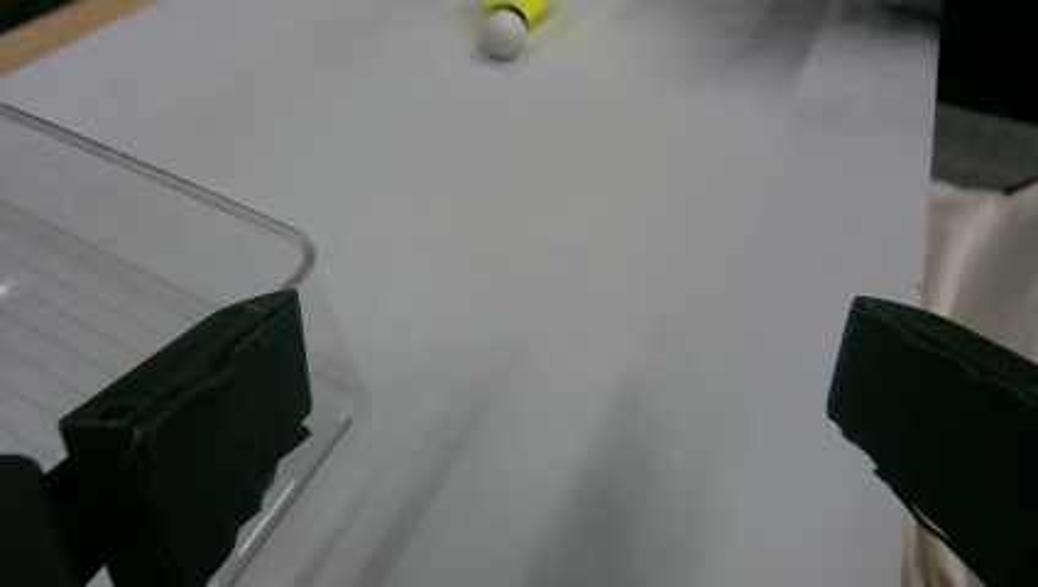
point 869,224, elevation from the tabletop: 0.000 m
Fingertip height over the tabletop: 0.087 m
